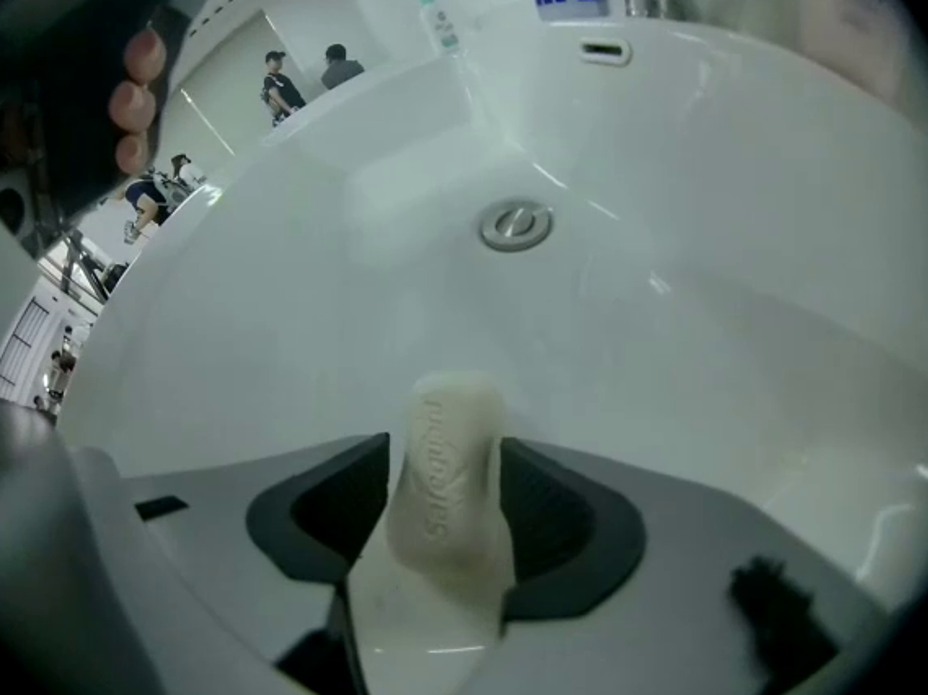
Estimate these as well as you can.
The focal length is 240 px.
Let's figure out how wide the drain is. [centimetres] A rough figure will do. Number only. 6
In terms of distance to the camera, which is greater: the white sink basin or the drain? drain
